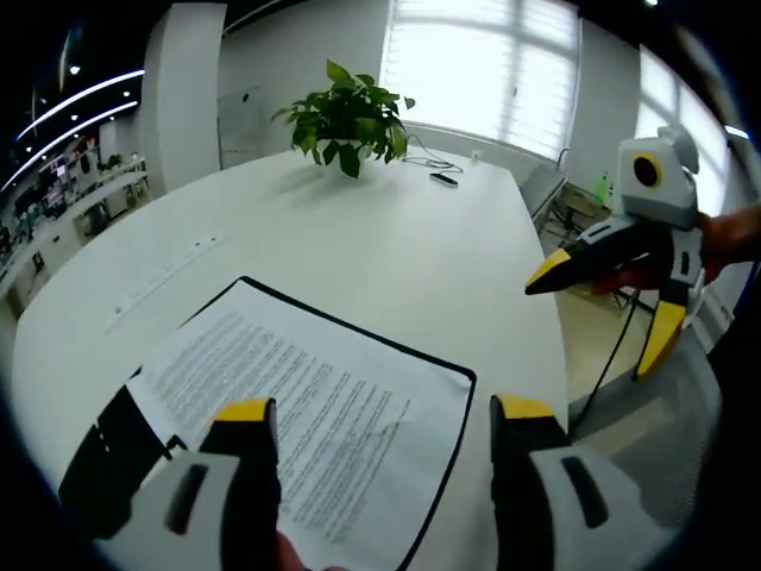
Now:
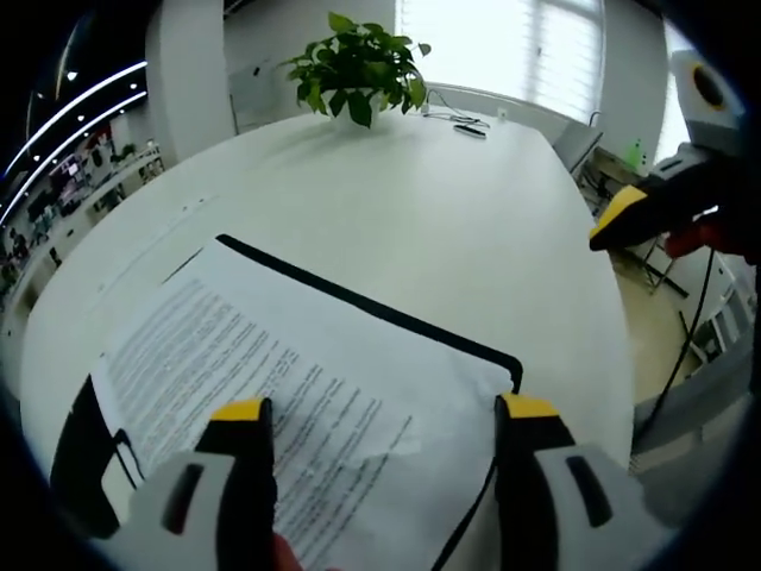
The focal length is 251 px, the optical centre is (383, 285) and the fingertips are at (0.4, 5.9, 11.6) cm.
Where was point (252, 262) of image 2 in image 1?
[276, 300]
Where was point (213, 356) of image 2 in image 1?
[264, 370]
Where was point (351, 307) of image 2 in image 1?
[357, 335]
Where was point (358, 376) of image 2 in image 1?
[371, 378]
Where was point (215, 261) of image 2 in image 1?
[246, 298]
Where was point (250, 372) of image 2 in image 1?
[297, 380]
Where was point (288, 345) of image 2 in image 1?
[323, 360]
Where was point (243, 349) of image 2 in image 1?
[288, 363]
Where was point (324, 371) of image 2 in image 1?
[351, 376]
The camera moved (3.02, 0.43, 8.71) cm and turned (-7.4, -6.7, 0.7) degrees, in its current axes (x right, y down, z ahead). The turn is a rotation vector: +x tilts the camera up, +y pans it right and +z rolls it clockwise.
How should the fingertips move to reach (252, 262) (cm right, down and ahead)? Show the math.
Same point in image 1: (276, 300)
Lens distortion: too large to triangulate
Depth ≈ 20.0 cm
Right of the camera ≈ -11.6 cm
Down from the camera ≈ -2.0 cm
Offset = (right, down, depth) - fingertips = (-11.6, -2.0, 20.0) - (0.4, 5.9, 11.6) = (-12.0, -7.9, 8.4) cm
If I closed now, would that point be between the fingertips? no
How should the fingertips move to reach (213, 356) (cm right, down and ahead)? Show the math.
Same point in image 1: (264, 370)
Lens distortion: too large to triangulate
Depth ≈ 13.5 cm
Right of the camera ≈ -11.4 cm
Down from the camera ≈ 4.8 cm
Offset = (right, down, depth) - fingertips = (-11.4, 4.8, 13.5) - (0.4, 5.9, 11.6) = (-11.8, -1.1, 1.9) cm
If I closed now, would that point be between the fingertips? no
